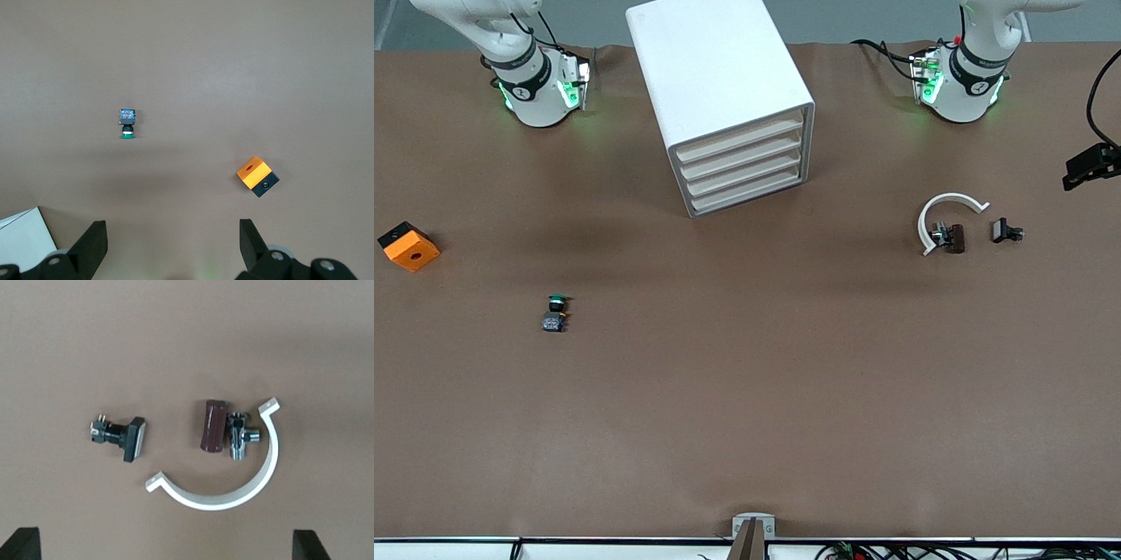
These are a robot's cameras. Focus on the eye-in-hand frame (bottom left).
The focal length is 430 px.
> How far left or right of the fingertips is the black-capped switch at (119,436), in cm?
Left: 8.0 cm
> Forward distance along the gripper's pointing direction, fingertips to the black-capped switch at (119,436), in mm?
About 356 mm
